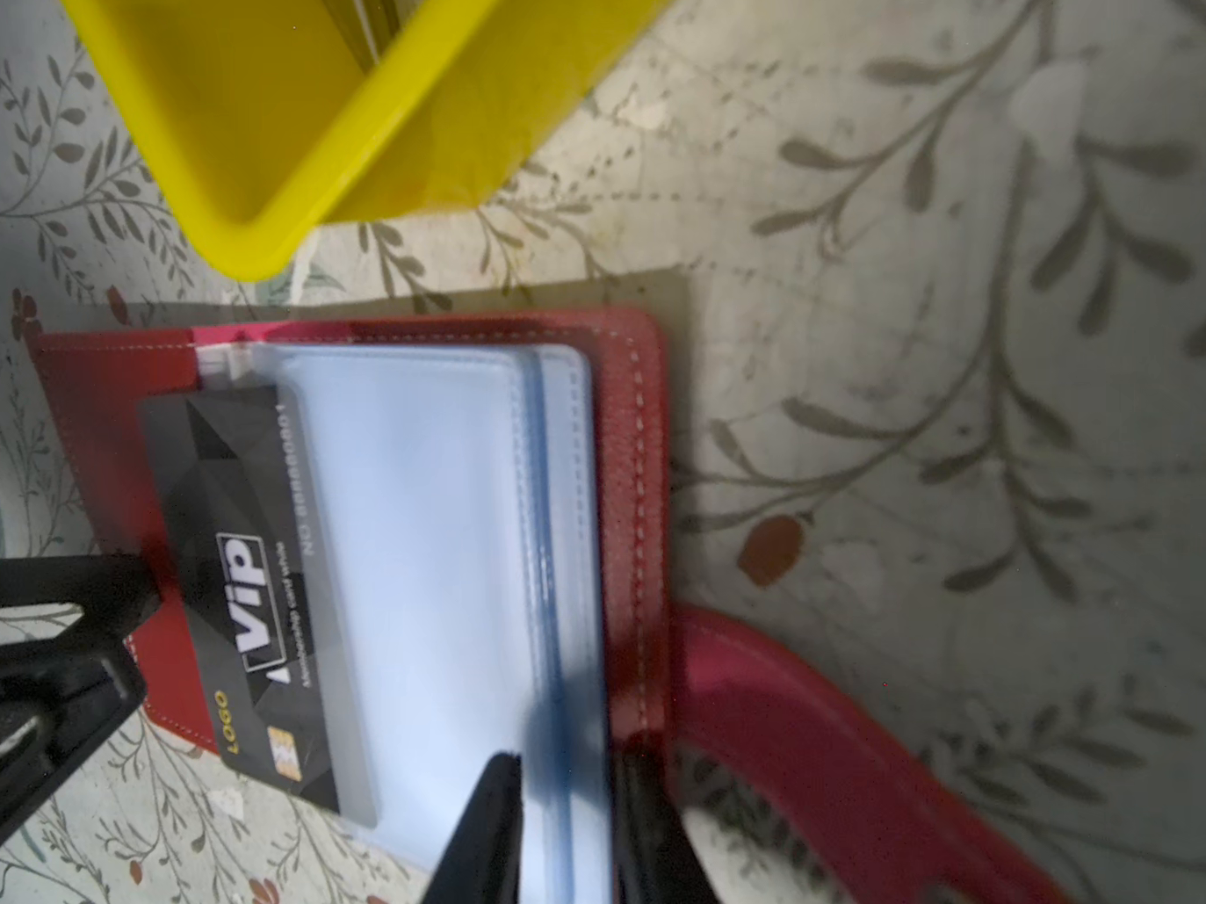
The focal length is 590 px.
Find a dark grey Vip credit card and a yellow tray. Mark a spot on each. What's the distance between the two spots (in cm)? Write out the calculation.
Dark grey Vip credit card: at (222, 455), depth ≈ 10.6 cm
Yellow tray: at (222, 97), depth ≈ 7.1 cm
Offset across the image ≈ 4.5 cm
Depth offset = 10.6 − 7.1 = 3.5 cm
Straight-line distance = √(offset across the image² + depth offset²) = √(4.5² + 3.5²) = 5.7 cm
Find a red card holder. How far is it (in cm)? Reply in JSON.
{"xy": [111, 379], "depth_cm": 13.9}
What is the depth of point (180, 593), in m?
0.12
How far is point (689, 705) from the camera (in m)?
0.09
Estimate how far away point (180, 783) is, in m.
0.18
